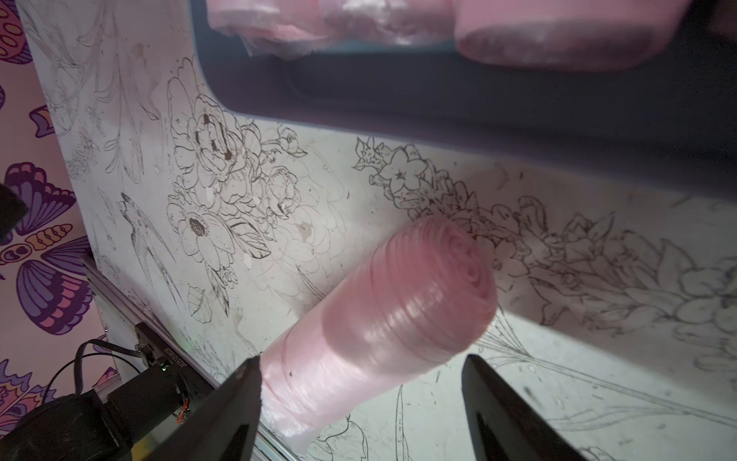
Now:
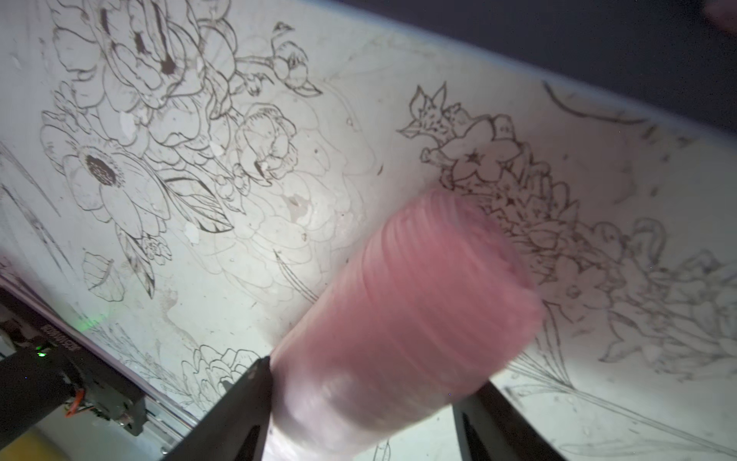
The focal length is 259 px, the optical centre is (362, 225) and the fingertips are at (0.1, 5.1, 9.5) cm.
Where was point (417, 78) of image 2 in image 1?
[356, 133]
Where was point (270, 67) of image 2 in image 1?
[278, 144]
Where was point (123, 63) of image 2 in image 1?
[206, 159]
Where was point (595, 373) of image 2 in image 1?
[541, 337]
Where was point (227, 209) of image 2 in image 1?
[266, 240]
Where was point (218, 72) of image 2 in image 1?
[252, 153]
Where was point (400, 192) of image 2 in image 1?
[362, 207]
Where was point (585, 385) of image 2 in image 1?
[538, 351]
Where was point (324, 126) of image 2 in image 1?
[312, 173]
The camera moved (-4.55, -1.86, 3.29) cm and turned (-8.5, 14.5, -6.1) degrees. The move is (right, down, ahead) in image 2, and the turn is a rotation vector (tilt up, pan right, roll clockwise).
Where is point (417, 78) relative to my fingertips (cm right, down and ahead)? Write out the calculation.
Match in image 1: (356, 133)
Lens distortion: small
With the camera's turn undone = (356, 133) rotated by (8.5, -14.5, 6.1) degrees = (299, 79)
Disparity in x = 299 - 417 = -118 px
Pixels from centre = 299 - 362 = -63 px
Depth = (focal length * move right - pixels from centre * move ahead) / disparity = (259 * (-4.55) - (-63) * 3.29) / (-118) = (-1178.45 - (-207.27)) / (-118) = -971.18 / (-118) = 8.2 cm
Right of the camera ~ 1.8 cm
Down from the camera ~ -4.4 cm
Offset = (right, down, depth) - fingertips = (1.8, -4.4, 8.2) - (0.1, 5.1, 9.5) = (1.7, -9.5, -1.3) cm
If I closed now, would that point be between the fingertips? no
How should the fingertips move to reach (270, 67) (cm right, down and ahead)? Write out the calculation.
Match in image 1: (278, 144)
Lens distortion: small
With the camera's turn undone = (278, 144) rotated by (8.5, -14.5, 6.1) degrees = (202, 71)
Disparity in x = 202 - 270 = -68 px
Pixels from centre = 202 - 362 = -160 px
Depth = (focal length * move right - pixels from centre * move ahead) / disparity = (259 * (-4.55) - (-160) * 3.29) / (-68) = (-1178.45 - (-526.4)) / (-68) = -652.05 / (-68) = 9.6 cm
Right of the camera ~ -3.4 cm
Down from the camera ~ -5.5 cm
Offset = (right, down, depth) - fingertips = (-3.4, -5.5, 9.6) - (0.1, 5.1, 9.5) = (-3.5, -10.6, 0.1) cm
If I closed now, would that point be between the fingertips? no
